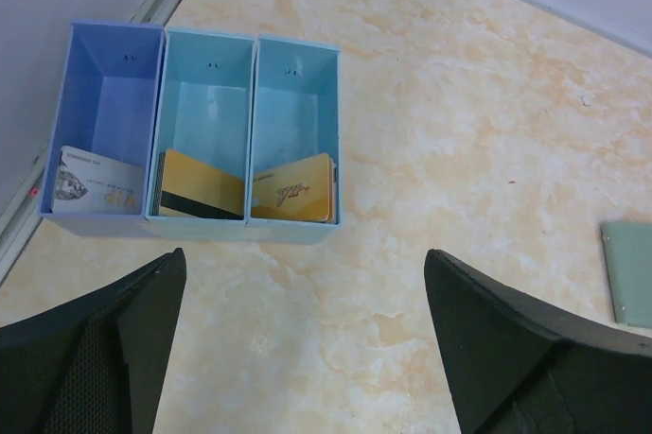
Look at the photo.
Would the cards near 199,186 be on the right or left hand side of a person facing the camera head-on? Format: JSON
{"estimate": "right"}

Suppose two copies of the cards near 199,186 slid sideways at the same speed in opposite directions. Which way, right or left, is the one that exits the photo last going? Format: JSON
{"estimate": "right"}

